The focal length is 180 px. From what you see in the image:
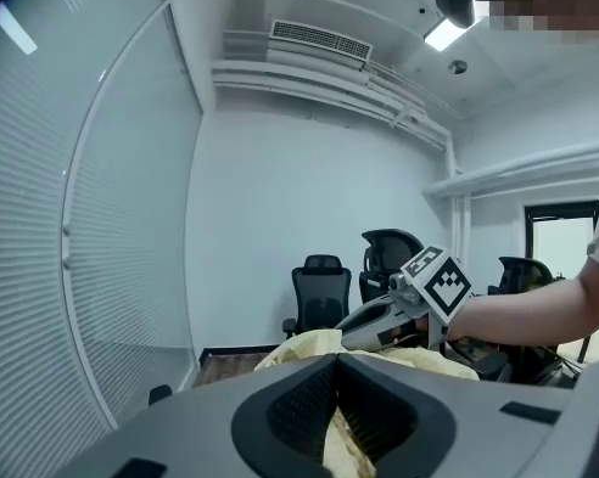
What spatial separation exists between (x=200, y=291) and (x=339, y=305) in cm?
123.9

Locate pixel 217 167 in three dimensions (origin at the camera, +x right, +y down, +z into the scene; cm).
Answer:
(-79.6, -69.7, 174.0)

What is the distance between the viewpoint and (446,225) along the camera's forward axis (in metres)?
2.301

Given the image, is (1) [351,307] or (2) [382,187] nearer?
(1) [351,307]

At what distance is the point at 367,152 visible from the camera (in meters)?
2.127

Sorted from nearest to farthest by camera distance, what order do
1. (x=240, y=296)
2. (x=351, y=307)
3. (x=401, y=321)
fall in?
(x=401, y=321)
(x=240, y=296)
(x=351, y=307)

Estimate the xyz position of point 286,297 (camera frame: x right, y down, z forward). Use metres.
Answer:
(-0.135, 0.569, 1.764)

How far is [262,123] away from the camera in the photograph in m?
1.900

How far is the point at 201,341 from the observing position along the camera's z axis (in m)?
1.452

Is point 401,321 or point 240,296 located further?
point 240,296

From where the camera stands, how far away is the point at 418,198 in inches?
88.01

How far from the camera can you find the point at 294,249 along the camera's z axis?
182.4 centimetres

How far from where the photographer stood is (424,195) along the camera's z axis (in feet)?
7.442

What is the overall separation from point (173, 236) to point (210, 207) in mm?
500

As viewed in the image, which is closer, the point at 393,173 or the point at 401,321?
the point at 401,321

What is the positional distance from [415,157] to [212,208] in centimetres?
268.0

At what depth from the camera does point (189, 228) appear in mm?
1531

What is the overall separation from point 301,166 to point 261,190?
49.6 cm

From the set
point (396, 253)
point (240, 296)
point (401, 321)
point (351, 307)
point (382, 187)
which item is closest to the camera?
point (401, 321)

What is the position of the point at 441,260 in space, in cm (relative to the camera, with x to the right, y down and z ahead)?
(15.5, 2.0, 16.6)

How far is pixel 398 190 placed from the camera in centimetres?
217.2

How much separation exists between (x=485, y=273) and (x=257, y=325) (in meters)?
2.724

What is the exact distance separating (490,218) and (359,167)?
5.862 ft
